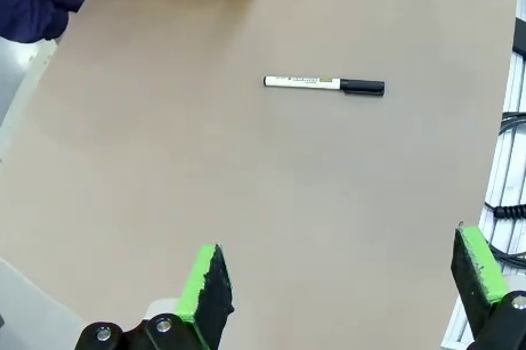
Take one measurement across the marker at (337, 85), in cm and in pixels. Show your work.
Physical size ≈ 13.6 cm
Edge pixels: (264, 80), (383, 89)
Size in the image = √((383 - 264)² + (89 - 80)²) = 119 px
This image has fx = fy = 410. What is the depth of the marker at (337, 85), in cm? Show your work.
Depth = focal length × physical size / size in the image = 410 × 13.6 / 119 = 46.9 cm
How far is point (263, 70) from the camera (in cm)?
48.1
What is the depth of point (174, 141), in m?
0.458
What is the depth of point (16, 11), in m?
0.606
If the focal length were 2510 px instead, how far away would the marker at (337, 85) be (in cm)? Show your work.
Depth = focal length × physical size / size in the image = 2510 × 13.6 / 119 = 286.9 cm
